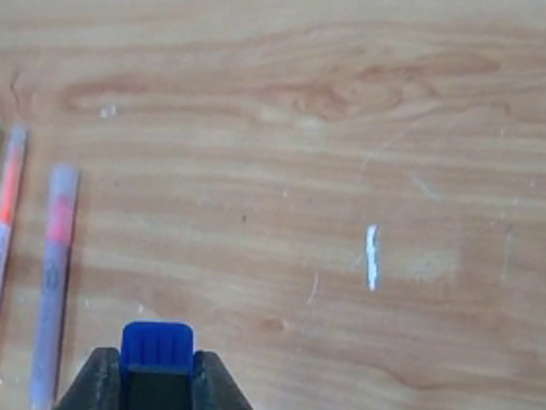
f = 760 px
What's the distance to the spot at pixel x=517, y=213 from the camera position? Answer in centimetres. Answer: About 29.3 cm
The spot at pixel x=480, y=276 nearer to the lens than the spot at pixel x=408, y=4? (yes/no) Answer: Yes
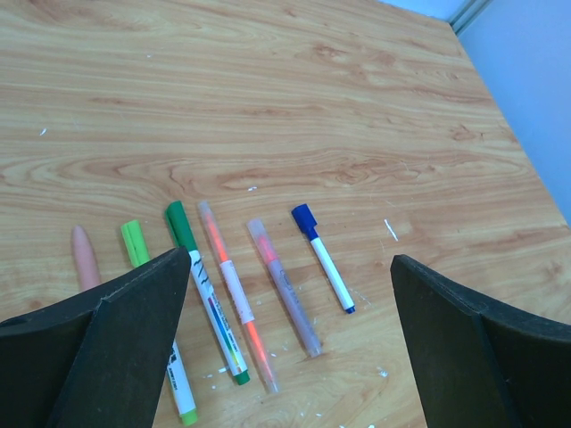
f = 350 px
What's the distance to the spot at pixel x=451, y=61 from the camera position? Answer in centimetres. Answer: About 62.2 cm
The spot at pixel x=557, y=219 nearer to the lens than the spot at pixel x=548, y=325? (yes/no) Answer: No
